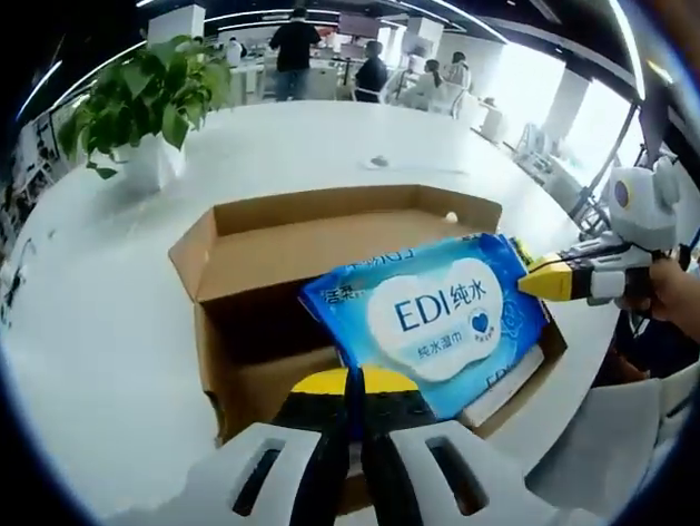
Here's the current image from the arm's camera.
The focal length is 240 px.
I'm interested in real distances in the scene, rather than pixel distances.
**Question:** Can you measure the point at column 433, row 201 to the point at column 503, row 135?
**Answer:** 196.1 inches.

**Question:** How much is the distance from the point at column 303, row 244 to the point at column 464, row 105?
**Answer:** 172.0 inches.

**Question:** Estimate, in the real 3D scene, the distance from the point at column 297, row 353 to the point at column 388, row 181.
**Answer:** 13.8 inches.

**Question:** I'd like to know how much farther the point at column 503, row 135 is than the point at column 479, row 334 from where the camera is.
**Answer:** 131.3 inches.

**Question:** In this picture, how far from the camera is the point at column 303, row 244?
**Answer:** 8.7 inches.

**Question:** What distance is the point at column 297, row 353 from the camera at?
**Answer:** 8.2 inches.

